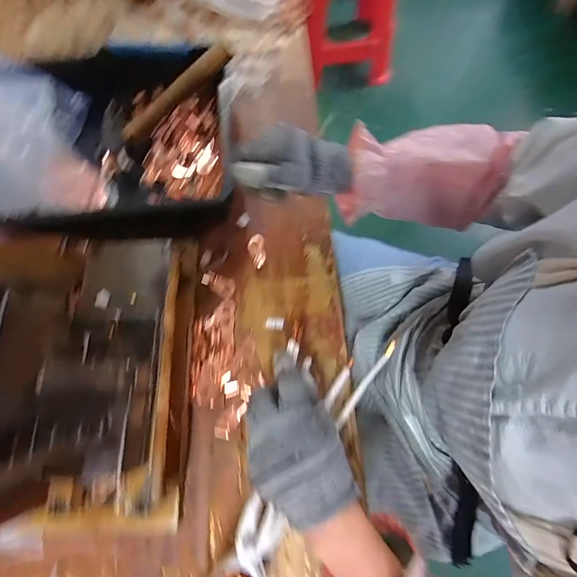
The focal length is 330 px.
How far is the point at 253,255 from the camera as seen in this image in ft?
1.357

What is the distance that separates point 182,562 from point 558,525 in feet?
1.060

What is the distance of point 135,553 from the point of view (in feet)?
1.064

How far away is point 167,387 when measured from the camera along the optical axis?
31.3 cm

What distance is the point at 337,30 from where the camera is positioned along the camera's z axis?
1352 millimetres

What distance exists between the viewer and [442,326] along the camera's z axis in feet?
1.400

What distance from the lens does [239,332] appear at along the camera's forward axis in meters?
0.384

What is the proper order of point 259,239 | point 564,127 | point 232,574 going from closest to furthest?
point 232,574 < point 564,127 < point 259,239

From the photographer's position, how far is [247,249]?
417 millimetres

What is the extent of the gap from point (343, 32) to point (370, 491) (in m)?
1.650

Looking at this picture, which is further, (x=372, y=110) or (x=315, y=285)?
(x=372, y=110)

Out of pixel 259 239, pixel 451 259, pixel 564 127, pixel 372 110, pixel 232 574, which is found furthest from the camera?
pixel 372 110

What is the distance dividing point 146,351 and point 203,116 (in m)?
0.339

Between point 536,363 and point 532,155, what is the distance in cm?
20.2

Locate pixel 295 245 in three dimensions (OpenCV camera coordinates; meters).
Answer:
(0.009, -0.056, 0.421)

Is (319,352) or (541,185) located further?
(319,352)

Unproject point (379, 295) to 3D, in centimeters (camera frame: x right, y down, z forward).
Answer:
(15.9, 1.2, 56.9)

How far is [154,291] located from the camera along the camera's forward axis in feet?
1.055

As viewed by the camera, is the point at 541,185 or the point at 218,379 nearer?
the point at 541,185

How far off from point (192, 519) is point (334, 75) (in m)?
1.362

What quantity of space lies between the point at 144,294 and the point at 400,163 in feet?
0.934

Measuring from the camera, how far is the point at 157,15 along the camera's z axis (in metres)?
0.516

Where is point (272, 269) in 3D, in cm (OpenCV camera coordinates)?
(-2.0, -2.4, 40.7)
